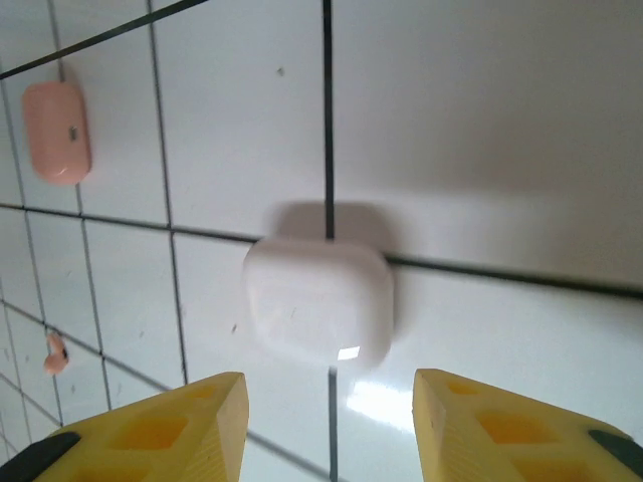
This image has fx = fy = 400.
The way the pink case at (x=52, y=104) must go, vertically in the frame, to land at the charging case at (x=319, y=296) is down.
To line up with the gripper, the pink case at (x=52, y=104) should be shifted sideways, as seen in the image, to the right.
versus the charging case at (x=319, y=296), the small salmon-pink plastic earbud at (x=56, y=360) in camera depth: farther
To reach the pink case at (x=52, y=104), the charging case at (x=319, y=296) would have to move horizontally in the image, toward the left.
In the photo, the small salmon-pink plastic earbud appears, relative to the charging case at (x=319, y=296), more to the left.
the charging case at (x=319, y=296) is the destination; in depth from the camera, the pink case at (x=52, y=104) goes closer
